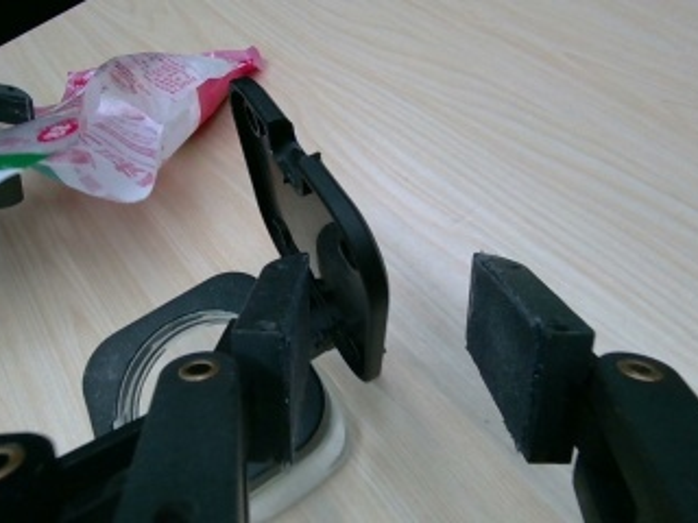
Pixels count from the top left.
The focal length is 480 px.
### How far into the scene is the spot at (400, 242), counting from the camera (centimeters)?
About 27.5 centimeters

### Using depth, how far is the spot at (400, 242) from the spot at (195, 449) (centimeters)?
About 22.8 centimeters

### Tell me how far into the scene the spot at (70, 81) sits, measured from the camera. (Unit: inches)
About 15.3 inches

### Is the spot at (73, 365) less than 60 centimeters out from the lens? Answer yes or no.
Yes

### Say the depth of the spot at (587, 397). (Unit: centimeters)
About 7.1 centimeters

